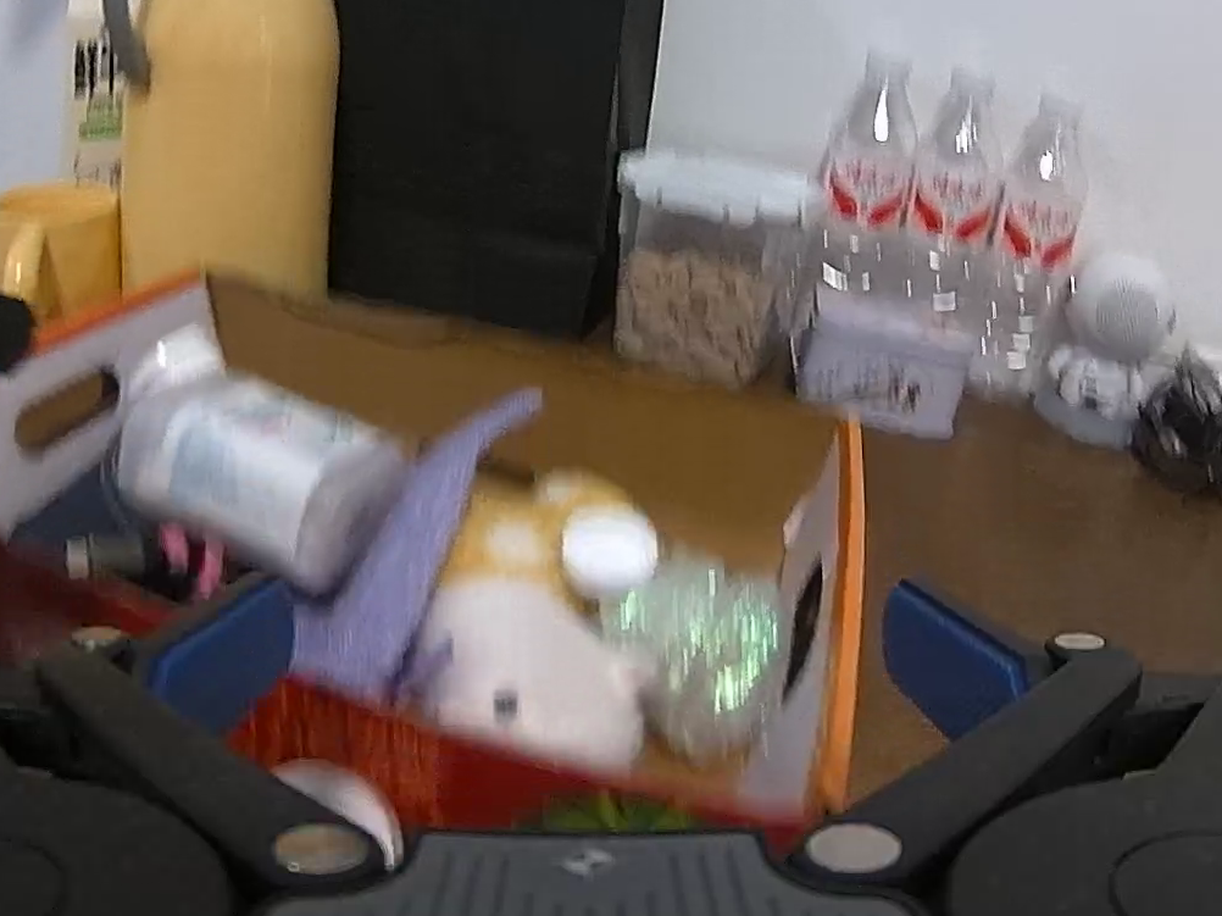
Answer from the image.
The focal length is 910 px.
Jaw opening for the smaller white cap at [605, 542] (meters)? Best guess: 0.030 m.
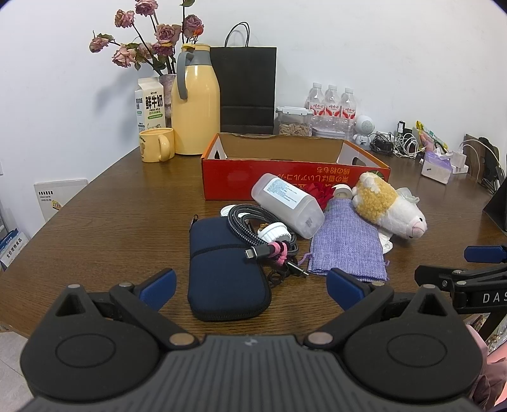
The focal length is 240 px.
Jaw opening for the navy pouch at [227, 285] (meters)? Best guess: 0.068 m.
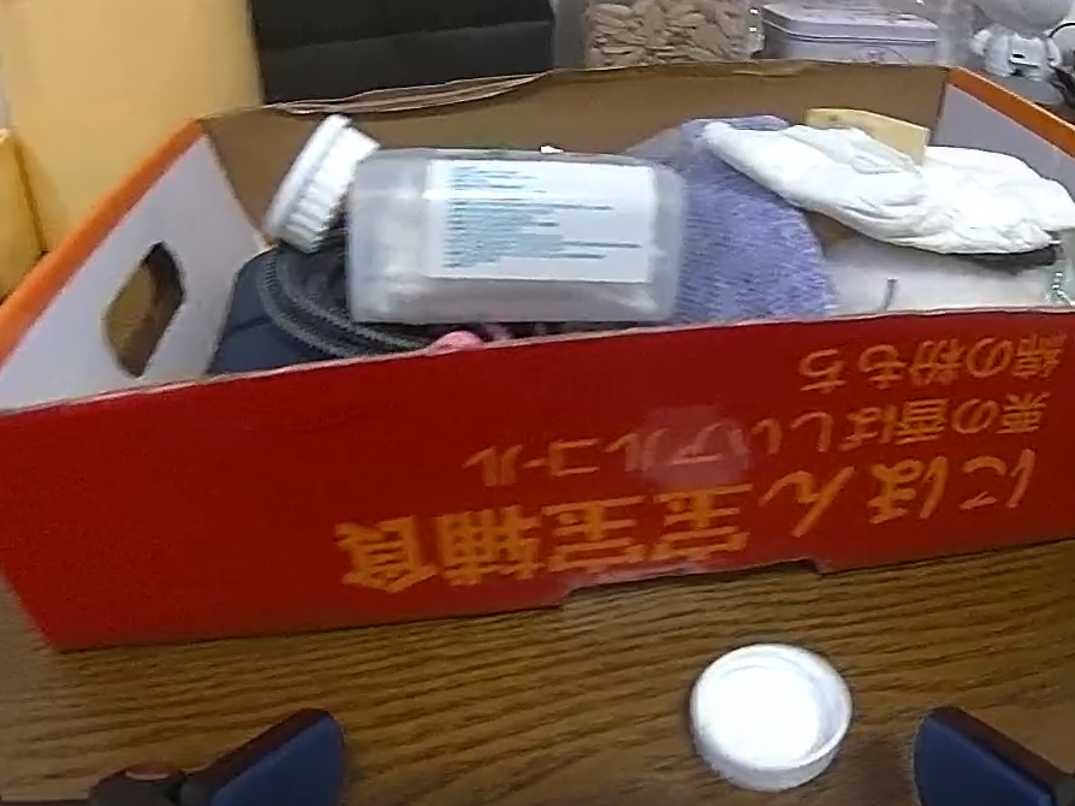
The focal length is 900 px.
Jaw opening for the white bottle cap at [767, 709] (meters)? Best guess: 0.030 m.
